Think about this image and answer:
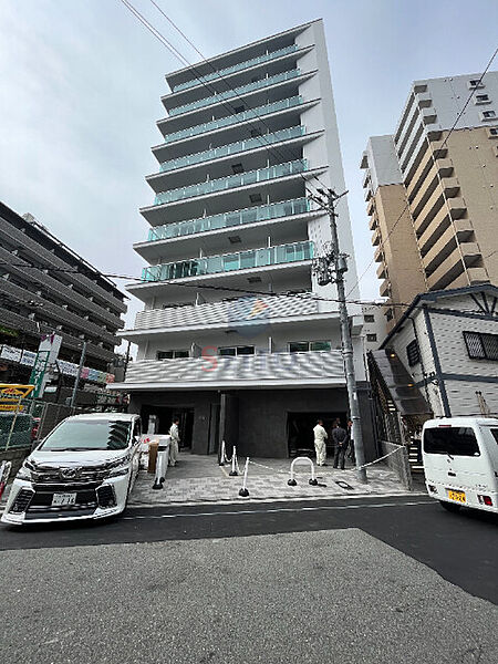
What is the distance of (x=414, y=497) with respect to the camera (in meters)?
7.57

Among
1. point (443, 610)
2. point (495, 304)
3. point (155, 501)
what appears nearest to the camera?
point (443, 610)

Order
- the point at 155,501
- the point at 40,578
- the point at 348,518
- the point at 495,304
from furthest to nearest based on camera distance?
the point at 495,304, the point at 155,501, the point at 348,518, the point at 40,578

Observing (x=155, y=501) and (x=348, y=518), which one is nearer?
(x=348, y=518)

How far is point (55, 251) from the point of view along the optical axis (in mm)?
40500

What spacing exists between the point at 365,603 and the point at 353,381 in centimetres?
759

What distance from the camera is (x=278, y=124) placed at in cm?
2141

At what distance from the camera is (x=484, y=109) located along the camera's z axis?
98.3 feet

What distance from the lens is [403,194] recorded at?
112 ft

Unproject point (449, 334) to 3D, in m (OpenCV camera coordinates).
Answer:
(10.04, 0.14, 14.05)

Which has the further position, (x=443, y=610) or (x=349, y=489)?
(x=349, y=489)

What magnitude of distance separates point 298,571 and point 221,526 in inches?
85.9

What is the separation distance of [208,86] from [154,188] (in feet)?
35.9

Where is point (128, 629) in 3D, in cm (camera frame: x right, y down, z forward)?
(-101, 249, 236)

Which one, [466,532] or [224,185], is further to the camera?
[224,185]

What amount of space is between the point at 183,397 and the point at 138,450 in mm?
8006

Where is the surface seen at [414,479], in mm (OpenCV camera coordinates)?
(5498, 4910, 9336)

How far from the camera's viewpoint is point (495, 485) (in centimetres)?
541

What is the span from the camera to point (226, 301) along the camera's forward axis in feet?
57.0

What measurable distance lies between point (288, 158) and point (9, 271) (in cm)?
3477

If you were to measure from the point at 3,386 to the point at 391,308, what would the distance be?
29685 mm

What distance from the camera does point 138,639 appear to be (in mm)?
2232

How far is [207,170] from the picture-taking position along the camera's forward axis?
853 inches
